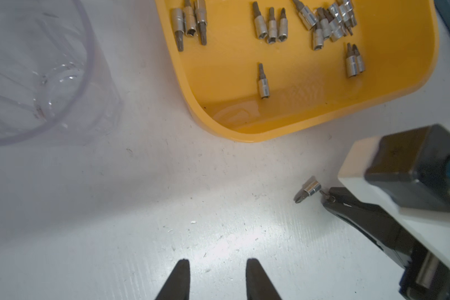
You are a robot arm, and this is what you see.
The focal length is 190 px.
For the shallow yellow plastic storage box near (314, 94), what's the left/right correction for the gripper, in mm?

Right 133 mm

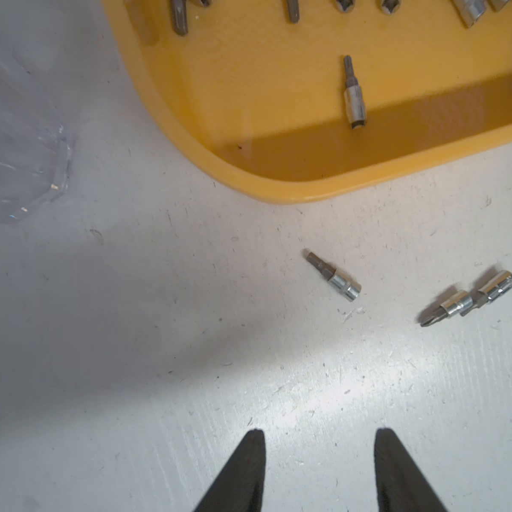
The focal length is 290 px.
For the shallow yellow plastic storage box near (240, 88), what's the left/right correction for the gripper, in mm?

Left 29 mm

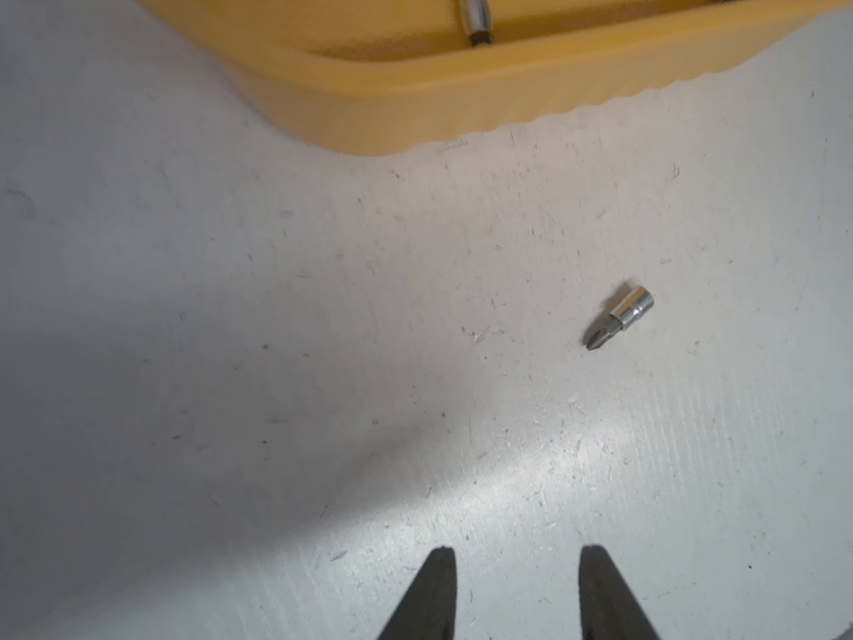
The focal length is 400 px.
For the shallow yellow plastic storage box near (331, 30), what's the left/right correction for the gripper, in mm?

Left 51 mm

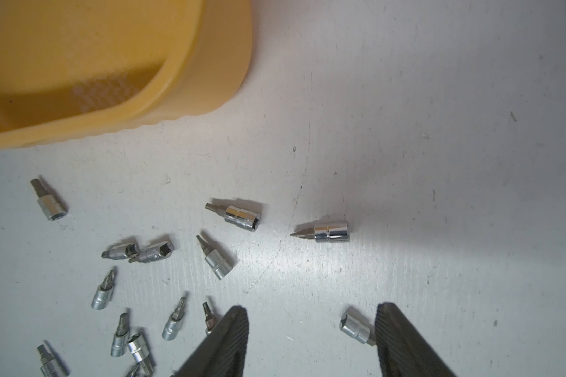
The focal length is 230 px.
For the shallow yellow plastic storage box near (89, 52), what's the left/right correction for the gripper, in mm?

Left 142 mm

